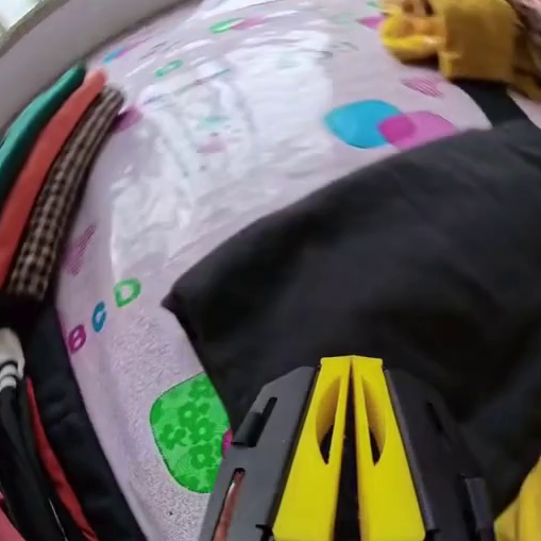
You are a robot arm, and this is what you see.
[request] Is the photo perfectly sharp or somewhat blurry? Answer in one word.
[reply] Blurry
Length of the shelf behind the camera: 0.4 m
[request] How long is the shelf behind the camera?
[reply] 0.4 m
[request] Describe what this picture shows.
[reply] A yellow and black gripper points toward a dark piece of fabric on a shiny patterned surface, with folded clothes along the left side and yellow fabric at the right.
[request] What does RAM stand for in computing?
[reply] Random access memory
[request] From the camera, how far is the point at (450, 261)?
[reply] 0.221 m
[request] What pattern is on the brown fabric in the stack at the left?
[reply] A checked pattern
